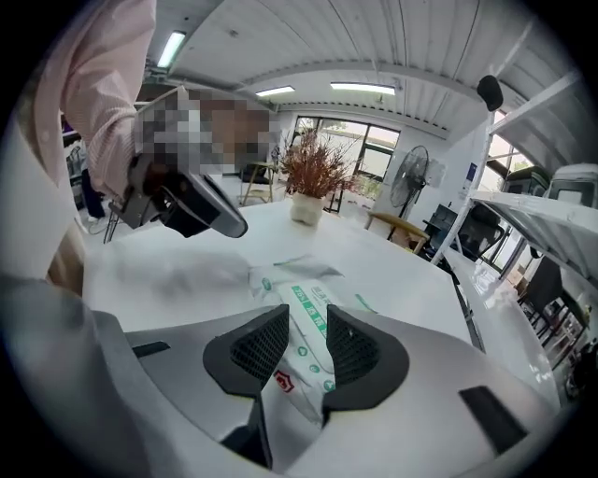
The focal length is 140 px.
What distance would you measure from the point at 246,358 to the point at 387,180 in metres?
4.069

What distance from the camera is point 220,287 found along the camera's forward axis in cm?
16.0

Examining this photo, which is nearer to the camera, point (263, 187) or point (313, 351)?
point (313, 351)

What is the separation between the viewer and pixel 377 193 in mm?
3682

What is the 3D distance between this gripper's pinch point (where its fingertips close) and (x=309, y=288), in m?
0.053

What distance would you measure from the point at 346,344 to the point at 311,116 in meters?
5.682

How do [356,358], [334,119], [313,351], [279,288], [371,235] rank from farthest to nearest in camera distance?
[334,119], [371,235], [279,288], [313,351], [356,358]

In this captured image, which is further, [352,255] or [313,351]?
[352,255]

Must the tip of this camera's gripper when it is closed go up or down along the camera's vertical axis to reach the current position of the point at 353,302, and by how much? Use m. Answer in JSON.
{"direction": "down", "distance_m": 0.024}

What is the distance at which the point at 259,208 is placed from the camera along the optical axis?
43.1 cm

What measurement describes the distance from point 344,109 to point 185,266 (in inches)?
197.73

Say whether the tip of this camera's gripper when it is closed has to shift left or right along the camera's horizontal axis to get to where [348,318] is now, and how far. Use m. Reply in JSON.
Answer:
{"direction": "right", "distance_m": 0.034}

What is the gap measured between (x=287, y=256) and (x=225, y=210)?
14.5 centimetres

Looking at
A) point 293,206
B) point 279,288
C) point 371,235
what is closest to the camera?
point 279,288

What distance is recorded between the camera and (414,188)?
1.340m

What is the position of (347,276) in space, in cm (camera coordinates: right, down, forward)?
(7.5, 7.0, 24.5)

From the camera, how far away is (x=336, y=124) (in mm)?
3697

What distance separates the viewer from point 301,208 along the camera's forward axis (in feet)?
1.256

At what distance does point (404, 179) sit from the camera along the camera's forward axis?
137.4cm

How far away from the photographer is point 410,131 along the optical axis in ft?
8.516

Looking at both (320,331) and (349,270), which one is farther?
(349,270)

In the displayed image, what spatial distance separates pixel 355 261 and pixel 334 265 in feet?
0.200

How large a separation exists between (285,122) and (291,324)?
19.234ft

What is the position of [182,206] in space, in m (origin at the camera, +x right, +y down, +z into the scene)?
(-0.129, -0.033, 0.119)

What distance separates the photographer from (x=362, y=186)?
152.91 inches

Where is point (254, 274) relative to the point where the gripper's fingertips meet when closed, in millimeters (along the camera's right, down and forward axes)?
(-54, -9, 53)

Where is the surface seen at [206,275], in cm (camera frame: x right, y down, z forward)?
(-13.6, 5.2, 16.7)
